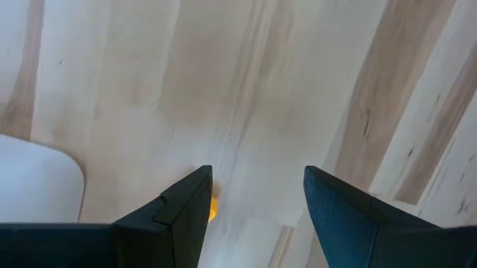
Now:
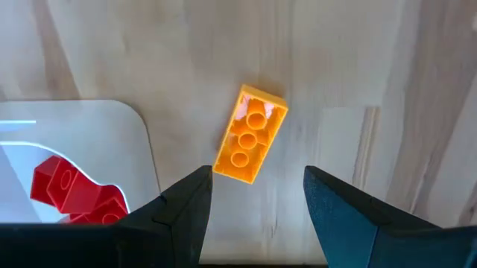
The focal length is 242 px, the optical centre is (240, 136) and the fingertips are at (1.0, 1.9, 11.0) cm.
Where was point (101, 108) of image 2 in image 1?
[46, 158]
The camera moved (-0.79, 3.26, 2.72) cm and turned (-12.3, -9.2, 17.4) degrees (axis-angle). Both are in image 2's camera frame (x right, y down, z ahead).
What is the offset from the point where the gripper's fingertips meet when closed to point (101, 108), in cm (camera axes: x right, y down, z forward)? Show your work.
Same point in image 1: (46, 158)
Lens distortion: small
With the camera's turn undone = (46, 158) rotated by (12.3, 9.2, -17.4) degrees = (111, 152)
Parallax in y = 152 − 108 = 44 px
Pixels from centre = 152 − 136 = 16 px
Depth = (focal length × move down − pixels from centre × move ahead) / parallax = (242 × 3.26 − 16 × 2.72) / 44 = (788.92 − 43.52) / 44 = 745.4 / 44 = 16.9 cm
Right of the camera = (x − centre x) × depth / focal length = (101 − 240) × 16.9 / 242 = -9.7 cm
Down from the camera = (y − centre y) × depth / focal length = (108 − 136) × 16.9 / 242 = -2.0 cm
From the fingertips = (right, down, depth) − fingertips = (-9.7, -2.0, 16.9) − (1.0, 1.9, 11.0) = (-10.7, -3.9, 5.9) cm
Between the fingers? no
